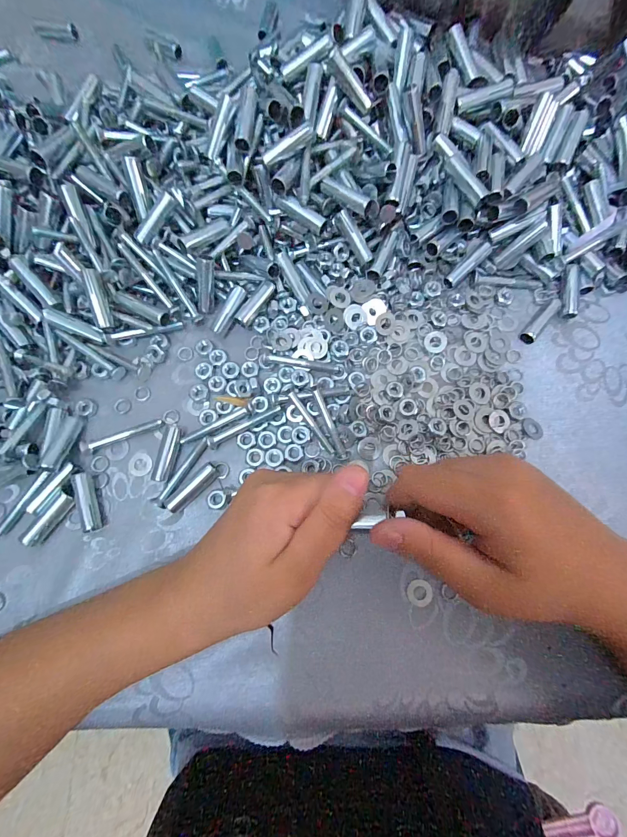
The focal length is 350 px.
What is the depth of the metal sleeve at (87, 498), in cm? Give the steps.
Edges: (79, 470), (94, 532)
True size ≈ 4.3 cm
Size in pixels = √((94 − 79)² + (532 − 470)²) = 64 px
Depth = focal length × true size / size in pixels = 350 × 4.3 / 64 = 23.5 cm
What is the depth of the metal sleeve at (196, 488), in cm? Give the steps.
Edges: (169, 512), (217, 466)
True size ≈ 4.6 cm
Size in pixels = √((217 − 169)² + (512 − 466)²) = 66 px
Depth = focal length × true size / size in pixels = 350 × 4.6 / 66 = 24.4 cm
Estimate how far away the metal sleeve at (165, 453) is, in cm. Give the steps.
Edges: (175, 424), (159, 483)
True size ≈ 4.3 cm
Size in pixels = √((175 − 159)² + (483 − 424)²) = 61 px
Depth = focal length × true size / size in pixels = 350 × 4.3 / 61 = 24.7 cm
